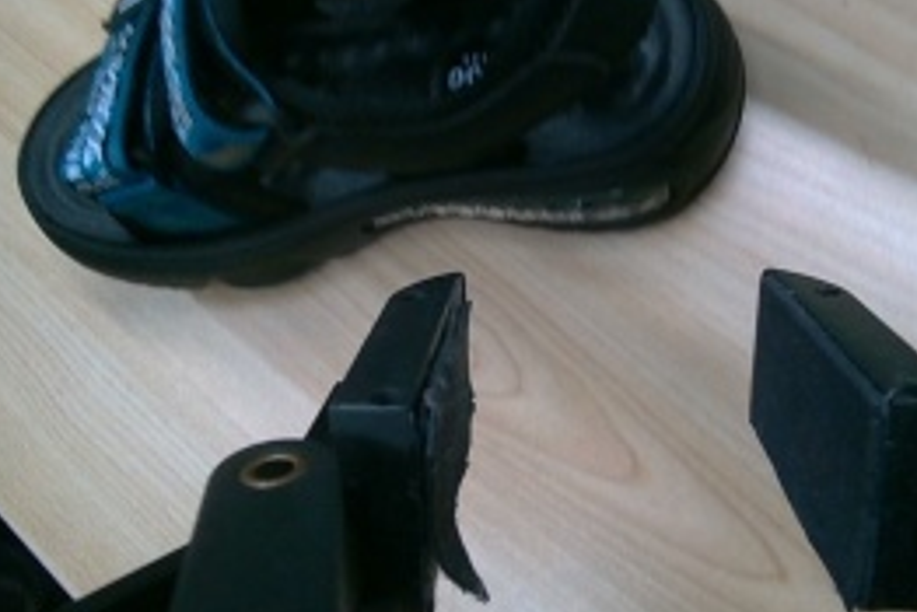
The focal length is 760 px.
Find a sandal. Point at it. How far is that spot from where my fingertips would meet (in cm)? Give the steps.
Where the fingertips would meet: at (612, 320), depth ≈ 11.2 cm
Sandal: at (379, 75), depth ≈ 20.6 cm
Ahead = object depth - fingertip depth = 20.6 - 11.2 = 9.4 cm
Right of the fingertips ≈ -5.5 cm
Down from the fingertips ≈ -6.1 cm
Distance = sqrt(ahead^2 + right^2 + down^2) = sqrt(9.4^2 + (-5.5)^2 + (-6.1)^2) = 12.5 cm
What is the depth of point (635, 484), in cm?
18.5
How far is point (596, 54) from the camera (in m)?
0.142
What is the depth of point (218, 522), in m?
0.062
